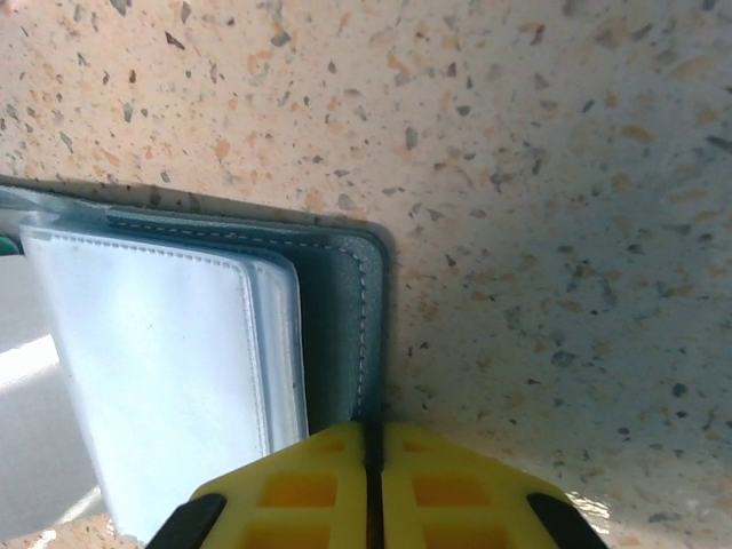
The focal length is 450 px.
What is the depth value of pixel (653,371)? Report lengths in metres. The camera is 0.071m from pixel (653,371).
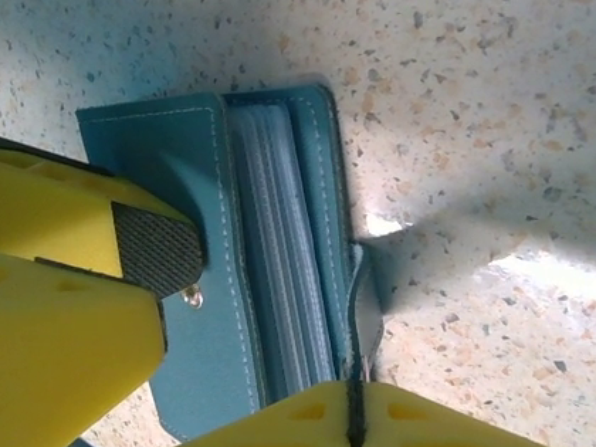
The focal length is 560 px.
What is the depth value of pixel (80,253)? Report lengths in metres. The camera is 0.140m from pixel (80,253).
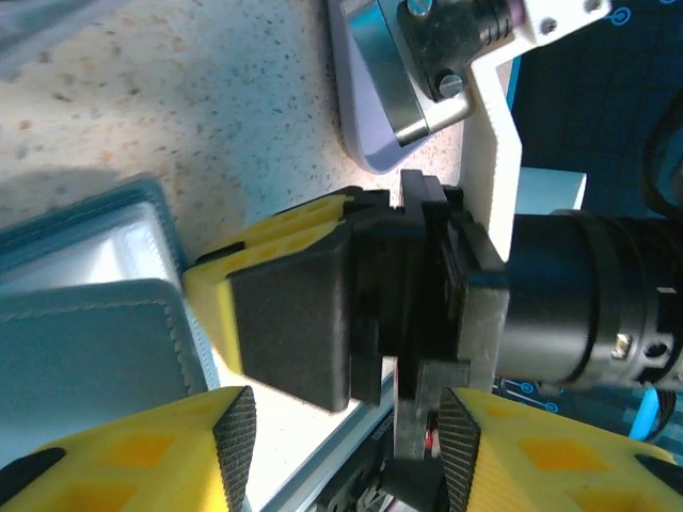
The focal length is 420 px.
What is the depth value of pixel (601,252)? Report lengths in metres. The camera is 0.123m from pixel (601,252).
